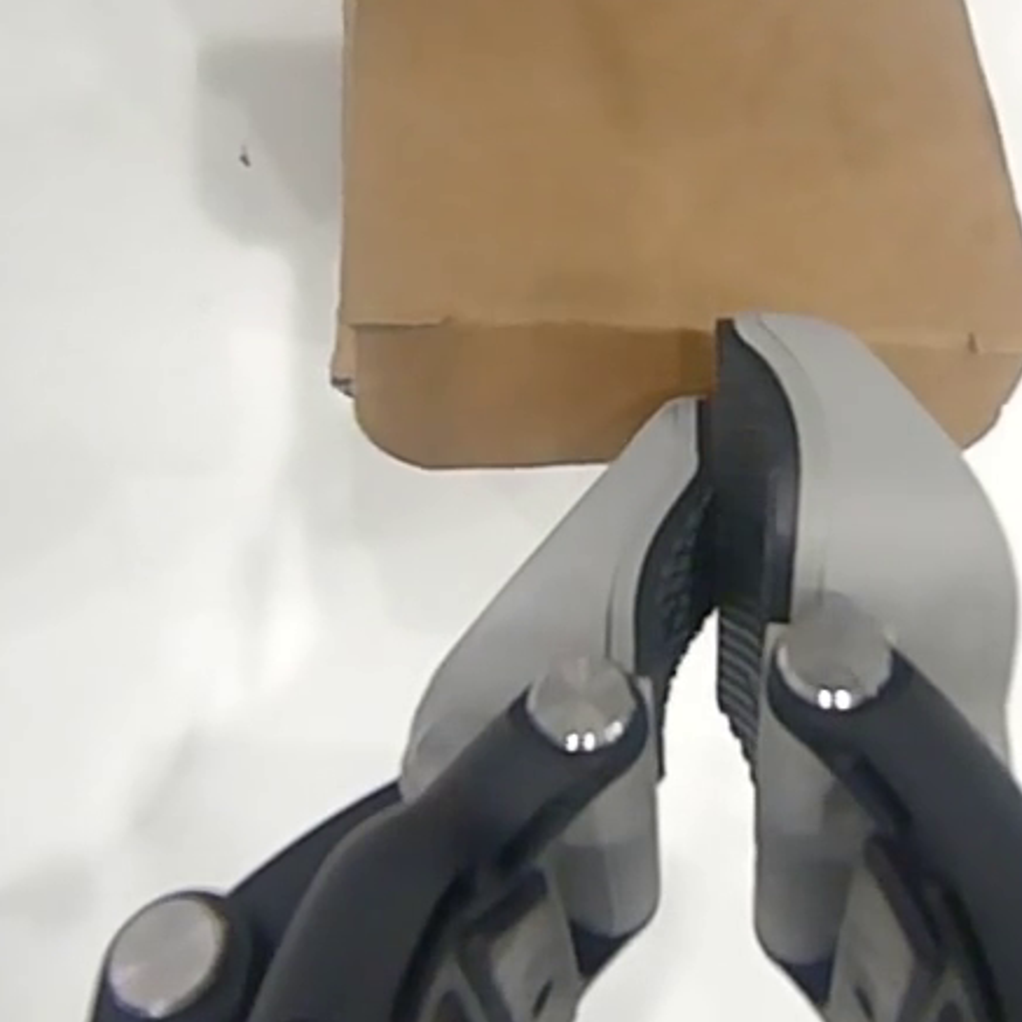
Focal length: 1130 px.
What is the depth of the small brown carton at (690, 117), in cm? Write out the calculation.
True size ≈ 7.7 cm
Endpoints: (343, 107), (997, 127)
Size in the image = √((997 − 343)² + (127 − 107)²) = 654 px
Depth = focal length × true size / size in the image = 1130 × 7.7 / 654 = 13.3 cm
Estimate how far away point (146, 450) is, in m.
0.21
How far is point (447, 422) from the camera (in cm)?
11.9
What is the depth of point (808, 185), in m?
0.13
